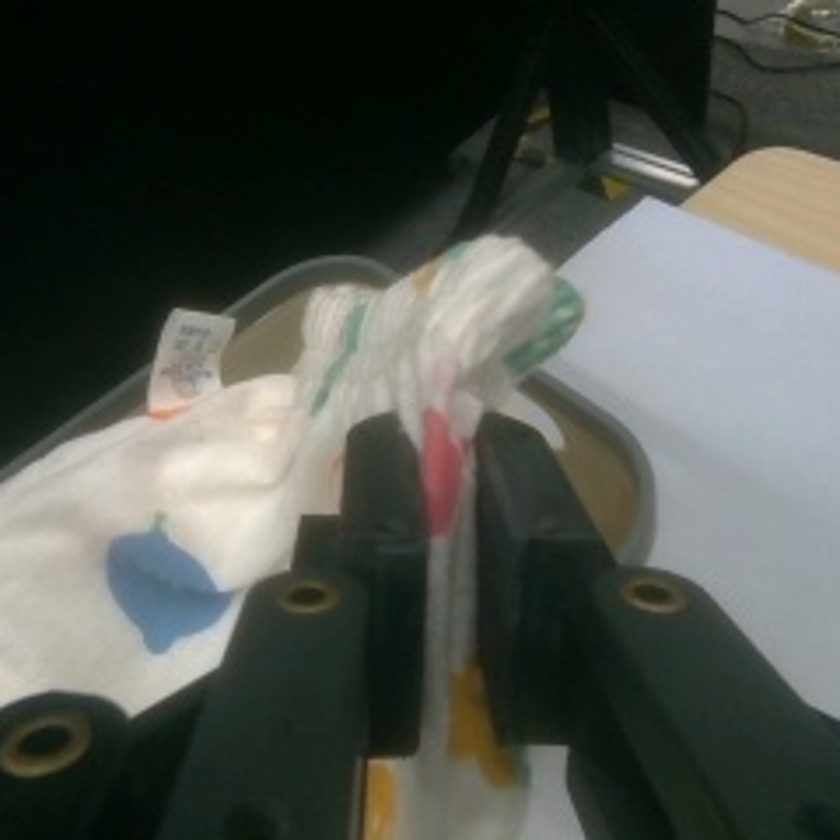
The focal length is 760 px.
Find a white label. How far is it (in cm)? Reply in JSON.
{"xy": [194, 358], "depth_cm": 18.1}
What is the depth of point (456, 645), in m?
0.087
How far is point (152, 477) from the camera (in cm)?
16.2
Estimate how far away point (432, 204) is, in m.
1.502
